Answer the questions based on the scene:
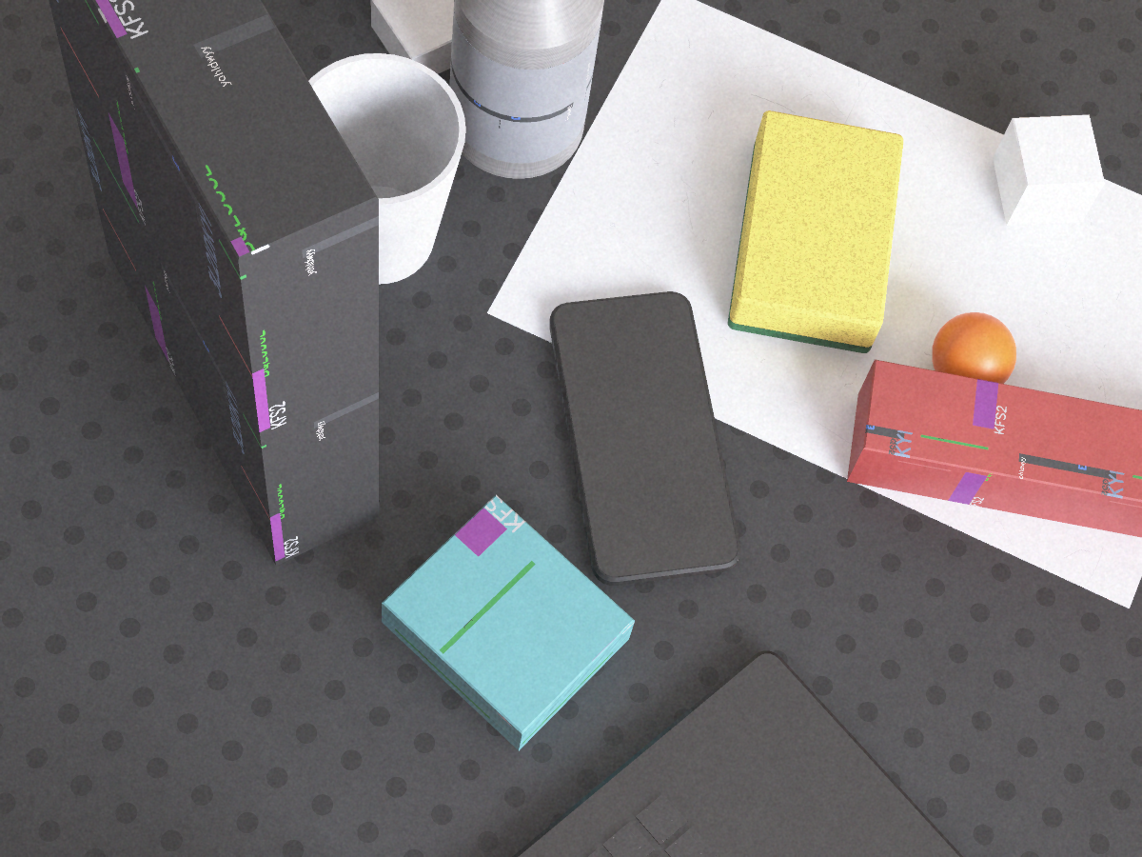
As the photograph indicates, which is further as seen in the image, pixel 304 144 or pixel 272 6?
pixel 272 6

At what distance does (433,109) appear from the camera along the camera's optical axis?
3.296 ft

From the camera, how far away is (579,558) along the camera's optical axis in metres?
1.003

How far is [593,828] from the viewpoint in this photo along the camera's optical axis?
0.940 m

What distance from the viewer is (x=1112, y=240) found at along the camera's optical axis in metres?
1.095

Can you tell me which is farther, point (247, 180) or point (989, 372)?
point (989, 372)

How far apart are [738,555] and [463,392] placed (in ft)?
0.496

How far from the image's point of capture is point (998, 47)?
3.734 ft

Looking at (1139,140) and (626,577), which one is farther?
(1139,140)

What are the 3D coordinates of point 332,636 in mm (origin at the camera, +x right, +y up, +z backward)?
(-107, -93, -979)

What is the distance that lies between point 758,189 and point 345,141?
0.199 meters

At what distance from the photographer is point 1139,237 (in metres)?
1.097

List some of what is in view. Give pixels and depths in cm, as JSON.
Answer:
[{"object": "cube", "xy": [1048, 169], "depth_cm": 106.3}]

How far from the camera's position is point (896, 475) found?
1.013 meters

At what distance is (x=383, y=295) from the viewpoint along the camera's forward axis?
1.050m

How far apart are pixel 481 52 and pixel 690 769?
336mm

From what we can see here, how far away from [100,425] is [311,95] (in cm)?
31.0

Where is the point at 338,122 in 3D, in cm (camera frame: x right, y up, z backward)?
(-10.8, 14.3, -101.8)
